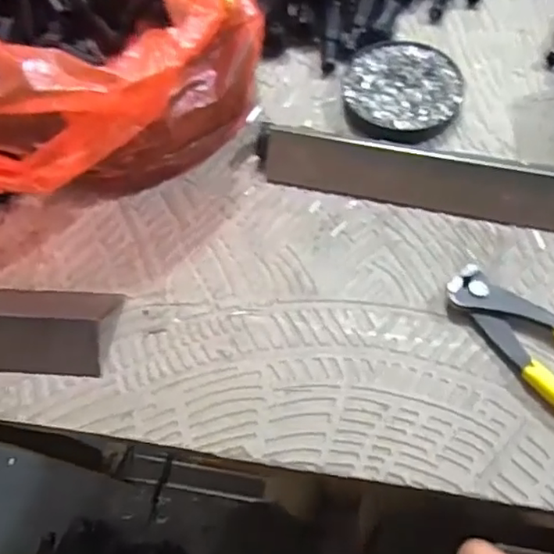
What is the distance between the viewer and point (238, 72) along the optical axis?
14.71 inches

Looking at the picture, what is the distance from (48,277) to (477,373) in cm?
26.6

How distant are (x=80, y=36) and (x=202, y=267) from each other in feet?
0.674

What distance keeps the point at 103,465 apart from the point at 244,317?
2.301ft

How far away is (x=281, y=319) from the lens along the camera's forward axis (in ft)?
1.146

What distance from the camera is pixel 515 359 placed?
0.314m

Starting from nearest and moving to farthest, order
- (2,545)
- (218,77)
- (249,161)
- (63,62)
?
(63,62), (218,77), (249,161), (2,545)

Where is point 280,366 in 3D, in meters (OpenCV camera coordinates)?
(0.003, 0.050, 0.336)

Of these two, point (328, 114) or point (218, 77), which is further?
point (328, 114)

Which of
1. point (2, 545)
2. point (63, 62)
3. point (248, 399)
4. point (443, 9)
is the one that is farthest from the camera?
point (2, 545)

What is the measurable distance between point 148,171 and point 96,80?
0.096 meters

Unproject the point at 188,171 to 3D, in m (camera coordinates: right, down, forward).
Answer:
(-0.059, -0.073, 0.406)

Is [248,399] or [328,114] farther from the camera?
[328,114]

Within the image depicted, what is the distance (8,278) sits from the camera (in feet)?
1.254

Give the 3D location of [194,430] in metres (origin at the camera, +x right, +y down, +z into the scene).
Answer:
(-0.043, 0.082, 0.325)

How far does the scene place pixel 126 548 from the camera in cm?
101.3

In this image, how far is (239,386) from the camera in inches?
13.17

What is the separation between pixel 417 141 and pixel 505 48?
12.0 cm

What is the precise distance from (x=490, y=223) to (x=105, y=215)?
251mm

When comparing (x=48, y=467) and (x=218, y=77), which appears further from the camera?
(x=48, y=467)

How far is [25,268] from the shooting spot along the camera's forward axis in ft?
1.257

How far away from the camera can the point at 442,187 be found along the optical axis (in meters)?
0.396

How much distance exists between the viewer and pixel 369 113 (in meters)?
0.399
